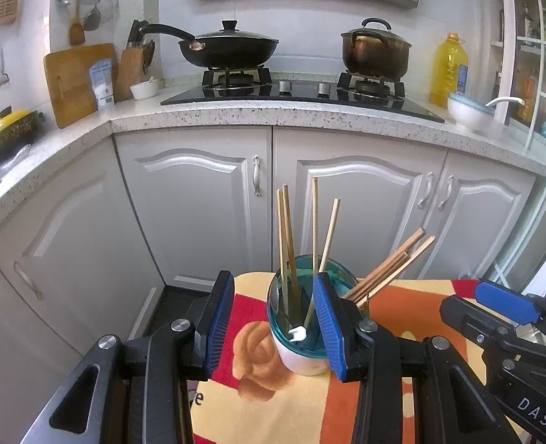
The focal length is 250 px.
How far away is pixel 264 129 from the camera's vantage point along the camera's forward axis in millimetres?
533

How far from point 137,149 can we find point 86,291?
40.9 cm

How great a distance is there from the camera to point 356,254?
29.15 inches

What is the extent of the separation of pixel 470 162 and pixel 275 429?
72.3cm

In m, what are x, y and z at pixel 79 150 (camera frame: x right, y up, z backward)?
(-0.444, 0.164, -0.432)

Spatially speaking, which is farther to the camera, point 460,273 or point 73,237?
point 460,273

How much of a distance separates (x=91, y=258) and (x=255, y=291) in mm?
459

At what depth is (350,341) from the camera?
0.235 ft

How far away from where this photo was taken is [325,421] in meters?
0.251

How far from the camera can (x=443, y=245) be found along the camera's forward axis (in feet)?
2.238

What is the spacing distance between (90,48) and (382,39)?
39.39 inches

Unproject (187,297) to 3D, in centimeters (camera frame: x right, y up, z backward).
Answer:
(-35.1, -30.8, -95.4)

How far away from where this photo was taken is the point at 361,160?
1.829ft

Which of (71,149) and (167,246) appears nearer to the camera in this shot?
(71,149)

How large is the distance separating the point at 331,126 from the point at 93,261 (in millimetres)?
679

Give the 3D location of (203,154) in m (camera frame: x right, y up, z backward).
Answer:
(-0.171, 0.168, -0.590)

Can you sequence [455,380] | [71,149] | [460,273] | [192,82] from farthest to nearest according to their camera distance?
[192,82] > [460,273] > [71,149] > [455,380]

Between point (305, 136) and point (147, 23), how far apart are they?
79.8 centimetres

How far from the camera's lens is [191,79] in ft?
3.156

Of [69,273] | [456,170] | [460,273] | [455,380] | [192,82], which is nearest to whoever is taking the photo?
[455,380]

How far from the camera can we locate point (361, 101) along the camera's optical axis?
1.820 ft

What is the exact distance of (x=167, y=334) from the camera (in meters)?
0.072
